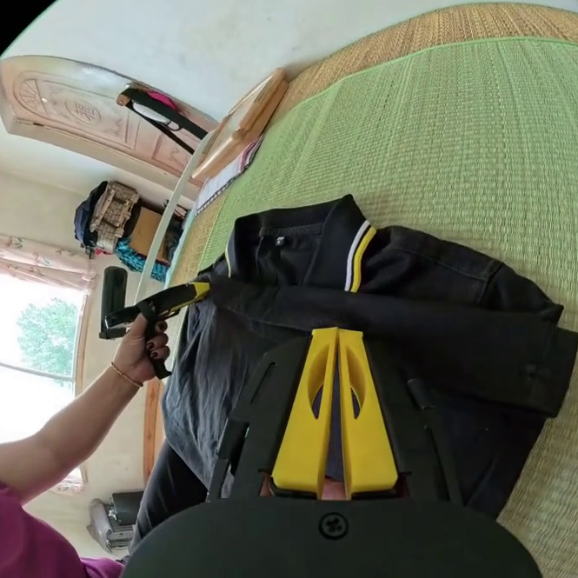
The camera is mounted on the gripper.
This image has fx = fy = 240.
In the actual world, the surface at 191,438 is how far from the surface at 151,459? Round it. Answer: ~137 in.
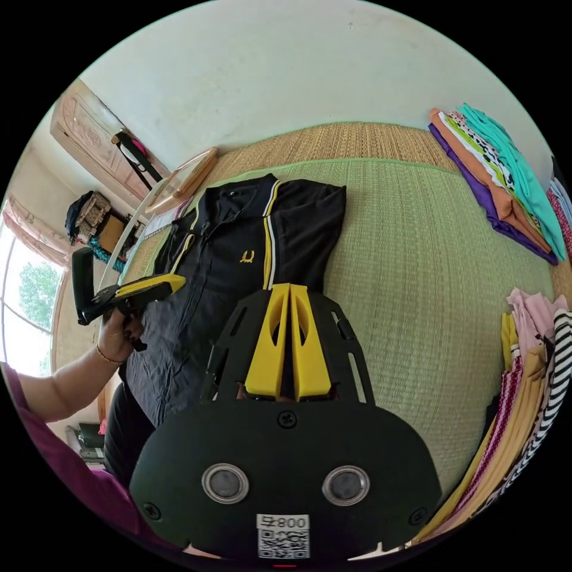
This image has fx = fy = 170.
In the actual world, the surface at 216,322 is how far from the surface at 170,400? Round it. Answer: ~8 in.
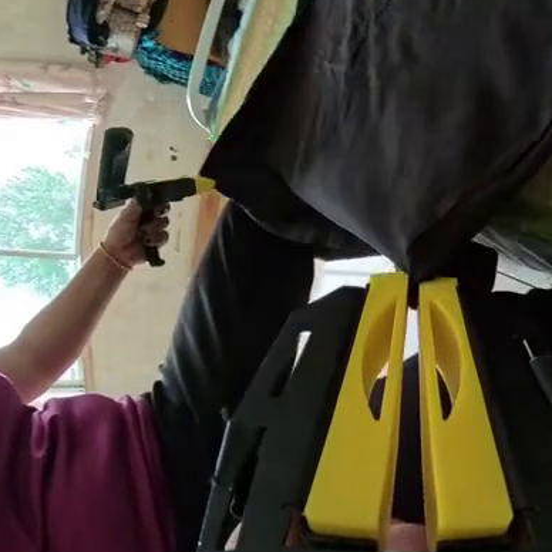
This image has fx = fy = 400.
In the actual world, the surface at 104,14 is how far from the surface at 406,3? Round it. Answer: ~85 in.
